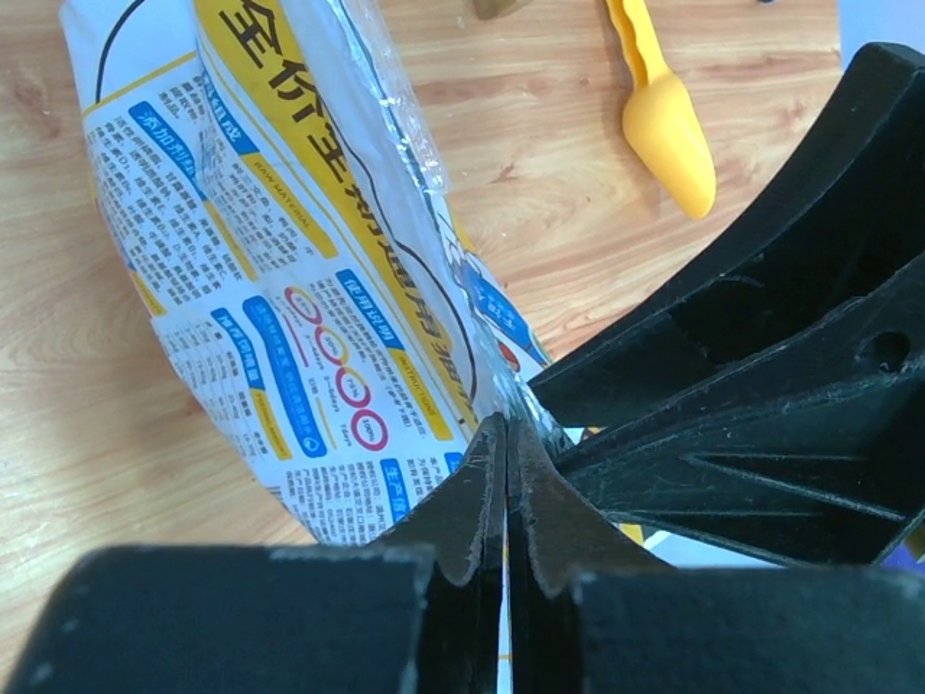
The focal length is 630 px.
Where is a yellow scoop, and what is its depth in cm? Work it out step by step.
Pixel: (661, 126)
Edges: (623, 120), (688, 95)
Size in the image = sqrt((688 - 623)^2 + (120 - 95)^2) = 70 px
True size ≈ 5.3 cm
Depth = focal length * true size / size in the image = 630 * 5.3 / 70 = 47.7 cm
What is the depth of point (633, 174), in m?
0.546
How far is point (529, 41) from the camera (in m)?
0.469
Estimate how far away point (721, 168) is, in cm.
61.4
